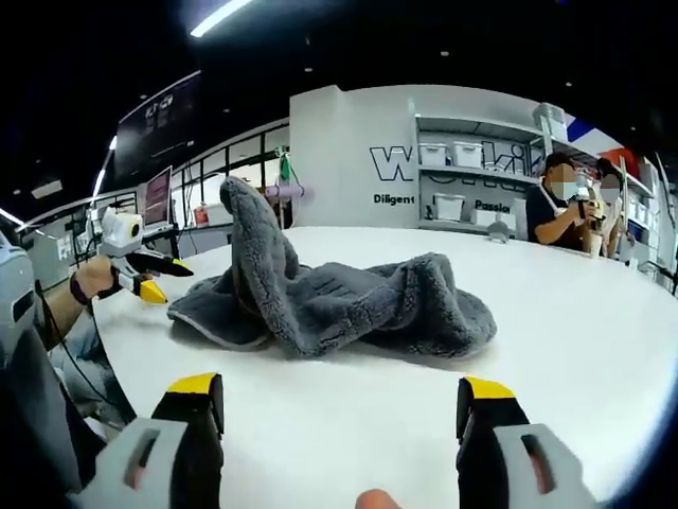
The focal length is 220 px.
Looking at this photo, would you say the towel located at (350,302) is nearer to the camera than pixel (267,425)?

no

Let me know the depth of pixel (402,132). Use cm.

236.3

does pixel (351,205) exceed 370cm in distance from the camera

no

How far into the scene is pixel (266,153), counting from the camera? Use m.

3.482

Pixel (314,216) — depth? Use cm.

293.2

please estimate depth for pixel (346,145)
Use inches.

103.0

